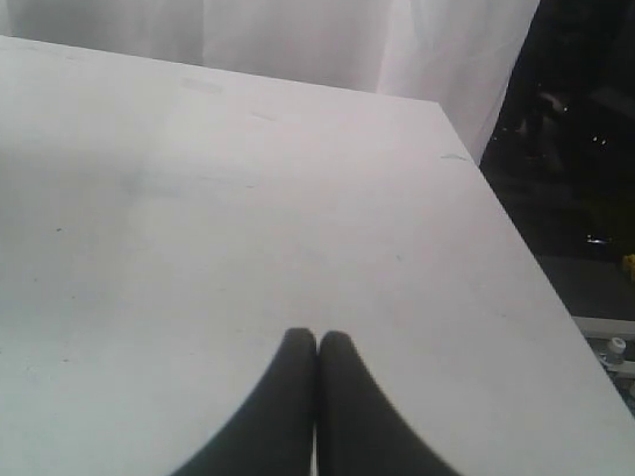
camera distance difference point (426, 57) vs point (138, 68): 12 cm
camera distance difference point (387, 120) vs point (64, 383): 36 cm
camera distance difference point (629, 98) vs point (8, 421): 199 cm
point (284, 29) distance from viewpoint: 75 cm
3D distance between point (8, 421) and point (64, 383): 3 cm
